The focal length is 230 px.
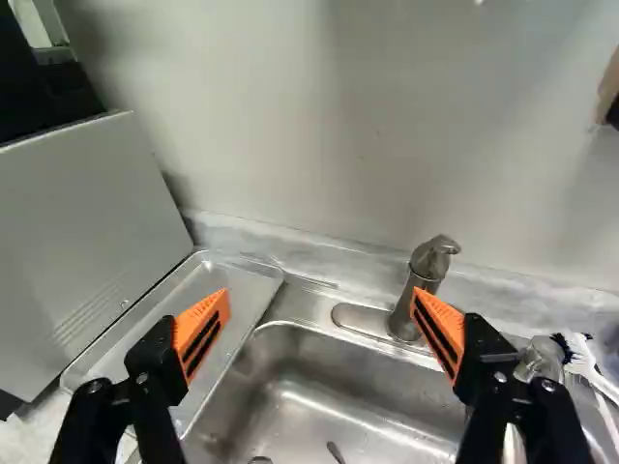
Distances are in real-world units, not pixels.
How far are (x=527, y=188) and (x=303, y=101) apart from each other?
0.33 metres

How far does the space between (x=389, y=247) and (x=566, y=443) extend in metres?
0.36

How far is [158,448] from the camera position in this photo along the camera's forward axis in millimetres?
78

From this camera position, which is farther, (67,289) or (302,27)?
(67,289)

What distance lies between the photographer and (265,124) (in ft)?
1.19

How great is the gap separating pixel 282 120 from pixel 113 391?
35.8 cm

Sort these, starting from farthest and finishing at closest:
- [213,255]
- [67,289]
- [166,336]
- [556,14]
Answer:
[213,255], [67,289], [556,14], [166,336]

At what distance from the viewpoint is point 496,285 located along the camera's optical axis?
0.38 m

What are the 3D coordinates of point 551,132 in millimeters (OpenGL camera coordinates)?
(272, 128, -258)

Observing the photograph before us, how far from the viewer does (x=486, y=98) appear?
0.853 feet

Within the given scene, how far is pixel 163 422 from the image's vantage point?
8.6 cm

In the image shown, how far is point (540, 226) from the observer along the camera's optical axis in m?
0.32

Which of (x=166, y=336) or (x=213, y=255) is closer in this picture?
(x=166, y=336)

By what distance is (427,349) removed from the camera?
1.198ft

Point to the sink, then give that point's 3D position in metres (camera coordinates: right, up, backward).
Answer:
(325, 387), at (0.015, -0.296, -0.466)

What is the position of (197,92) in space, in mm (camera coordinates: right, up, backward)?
(-193, 241, -363)

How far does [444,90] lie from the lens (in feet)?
0.88

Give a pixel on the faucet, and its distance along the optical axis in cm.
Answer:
[434,258], 28.1 cm

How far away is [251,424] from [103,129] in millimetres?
560
